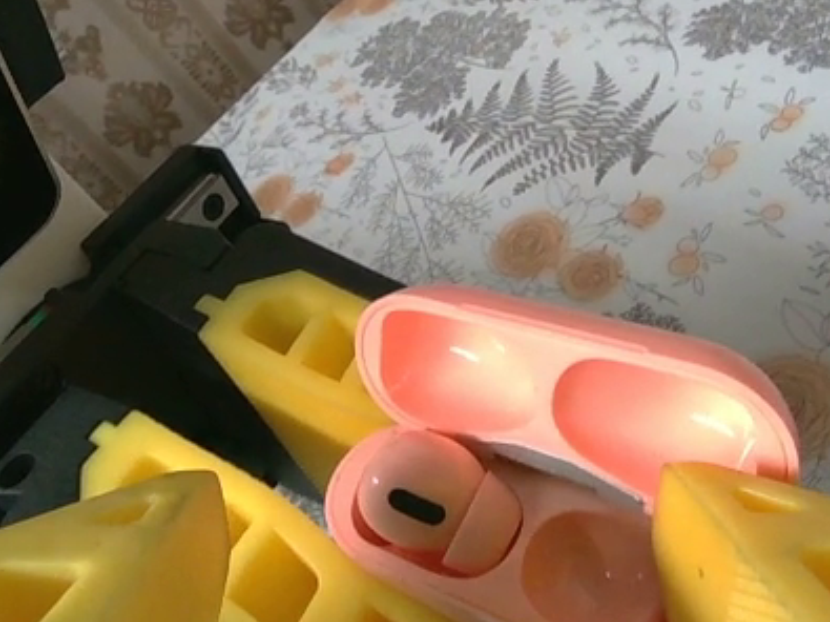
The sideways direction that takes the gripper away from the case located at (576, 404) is left.
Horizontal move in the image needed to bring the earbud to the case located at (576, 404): right.
